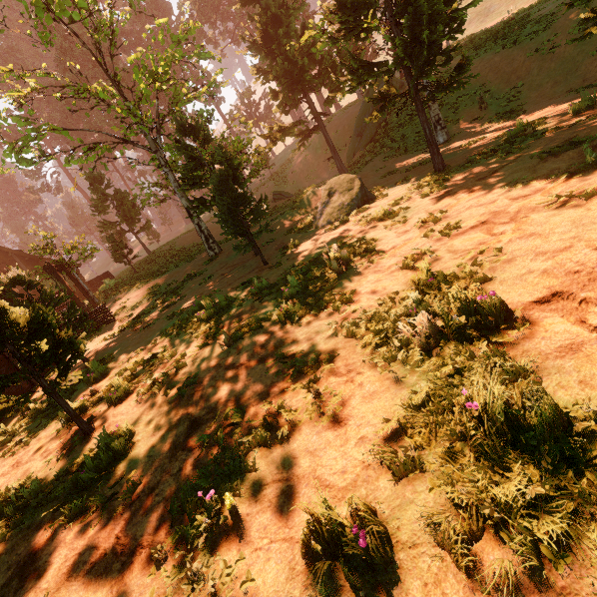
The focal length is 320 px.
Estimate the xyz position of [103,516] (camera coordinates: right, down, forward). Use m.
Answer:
(-2.45, 2.75, 4.10)

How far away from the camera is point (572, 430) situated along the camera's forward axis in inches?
88.9

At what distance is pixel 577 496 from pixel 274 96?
26886 millimetres

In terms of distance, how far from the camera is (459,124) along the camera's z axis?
1707 cm

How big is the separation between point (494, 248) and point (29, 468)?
9.15 metres

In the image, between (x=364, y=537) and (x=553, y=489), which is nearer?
(x=553, y=489)

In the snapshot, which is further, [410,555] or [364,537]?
[364,537]

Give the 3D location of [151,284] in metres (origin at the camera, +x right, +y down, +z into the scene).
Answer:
(-8.90, -0.88, 19.60)

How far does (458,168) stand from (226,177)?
855 centimetres

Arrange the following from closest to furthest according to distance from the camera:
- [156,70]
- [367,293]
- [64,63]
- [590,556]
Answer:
[590,556], [367,293], [156,70], [64,63]

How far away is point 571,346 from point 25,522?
7115 mm

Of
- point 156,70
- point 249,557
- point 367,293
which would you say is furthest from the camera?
point 156,70

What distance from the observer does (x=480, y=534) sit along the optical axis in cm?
211

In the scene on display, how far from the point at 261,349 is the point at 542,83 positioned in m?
18.7

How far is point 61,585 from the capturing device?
346 centimetres

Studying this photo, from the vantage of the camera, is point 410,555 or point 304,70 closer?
point 410,555

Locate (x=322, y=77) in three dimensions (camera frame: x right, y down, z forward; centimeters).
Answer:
(163, -1451, 2087)

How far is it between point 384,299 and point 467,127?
15828 mm

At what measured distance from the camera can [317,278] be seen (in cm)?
803

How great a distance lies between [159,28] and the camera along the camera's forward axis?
45.6 meters

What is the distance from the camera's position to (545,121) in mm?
10553

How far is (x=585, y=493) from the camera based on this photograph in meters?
1.98

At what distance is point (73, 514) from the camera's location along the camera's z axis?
4300 millimetres
